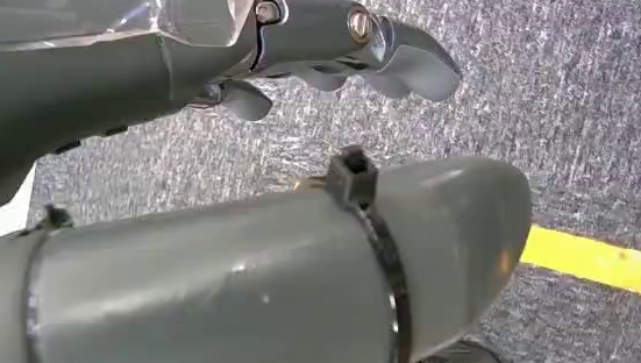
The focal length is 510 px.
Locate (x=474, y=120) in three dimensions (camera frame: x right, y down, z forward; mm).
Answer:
(176, -69, 585)

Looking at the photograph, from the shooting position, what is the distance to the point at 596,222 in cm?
51.6

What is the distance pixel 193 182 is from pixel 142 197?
0.124m

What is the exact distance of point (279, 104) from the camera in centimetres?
72.6

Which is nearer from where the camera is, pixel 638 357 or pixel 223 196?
pixel 638 357

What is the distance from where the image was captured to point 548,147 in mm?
543

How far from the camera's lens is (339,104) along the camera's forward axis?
677mm

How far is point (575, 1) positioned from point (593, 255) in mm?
265

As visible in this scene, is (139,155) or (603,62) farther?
(139,155)

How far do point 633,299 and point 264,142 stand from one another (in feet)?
1.623

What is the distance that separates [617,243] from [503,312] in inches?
5.39

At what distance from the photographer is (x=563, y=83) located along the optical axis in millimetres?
538

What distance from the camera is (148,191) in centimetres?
86.2

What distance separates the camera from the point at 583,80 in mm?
529

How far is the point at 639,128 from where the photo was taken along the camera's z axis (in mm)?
501

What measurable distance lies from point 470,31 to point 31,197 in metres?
0.918

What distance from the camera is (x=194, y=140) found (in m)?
0.809

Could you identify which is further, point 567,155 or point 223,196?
point 223,196

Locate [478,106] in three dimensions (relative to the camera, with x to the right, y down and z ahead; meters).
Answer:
(0.181, -0.085, 0.582)

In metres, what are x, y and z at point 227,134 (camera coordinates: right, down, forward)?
(-0.141, -0.070, 0.774)

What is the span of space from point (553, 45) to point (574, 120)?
83 mm
